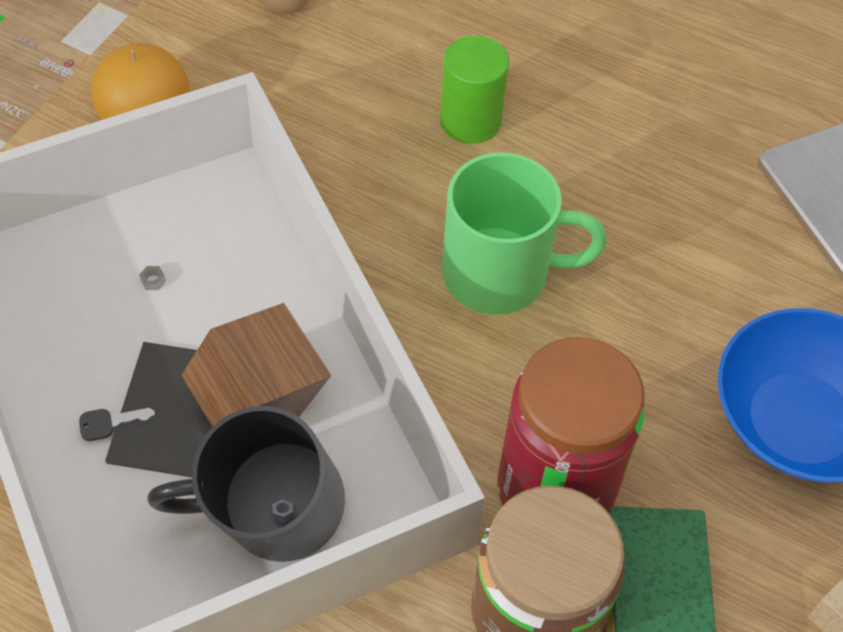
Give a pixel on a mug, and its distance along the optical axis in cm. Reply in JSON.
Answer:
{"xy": [258, 477], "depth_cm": 87.8}

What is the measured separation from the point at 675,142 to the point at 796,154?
94 millimetres

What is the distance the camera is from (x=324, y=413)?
92.4 centimetres

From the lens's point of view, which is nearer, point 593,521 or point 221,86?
point 593,521

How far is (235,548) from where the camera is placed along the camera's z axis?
868mm

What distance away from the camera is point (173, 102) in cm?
97.7

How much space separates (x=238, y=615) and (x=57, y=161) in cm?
37.1

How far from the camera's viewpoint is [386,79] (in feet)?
3.60

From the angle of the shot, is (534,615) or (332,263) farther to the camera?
(332,263)

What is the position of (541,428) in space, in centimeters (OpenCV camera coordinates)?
(6.9, 6.5, 77.3)

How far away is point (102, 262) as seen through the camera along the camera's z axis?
0.98m

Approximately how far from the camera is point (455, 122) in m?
1.05

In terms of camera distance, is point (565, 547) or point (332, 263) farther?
point (332, 263)

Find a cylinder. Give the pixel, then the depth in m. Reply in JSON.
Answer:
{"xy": [473, 88], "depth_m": 1.008}

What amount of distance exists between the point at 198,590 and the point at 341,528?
100 millimetres

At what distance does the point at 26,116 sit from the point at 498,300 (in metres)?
1.31

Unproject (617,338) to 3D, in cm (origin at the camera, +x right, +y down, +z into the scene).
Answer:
(14.2, 1.6, 96.8)

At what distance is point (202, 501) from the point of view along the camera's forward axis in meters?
0.79

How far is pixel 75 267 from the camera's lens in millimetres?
982
